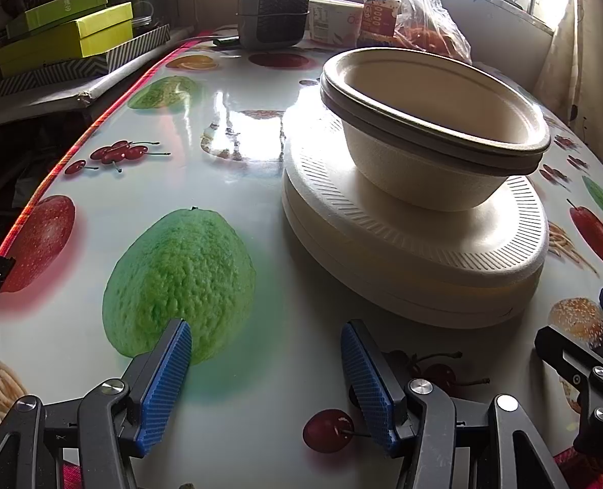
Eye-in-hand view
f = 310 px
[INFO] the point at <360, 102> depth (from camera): 119mm.
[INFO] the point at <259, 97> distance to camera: 279mm.
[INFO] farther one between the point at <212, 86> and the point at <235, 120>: The point at <212, 86>.
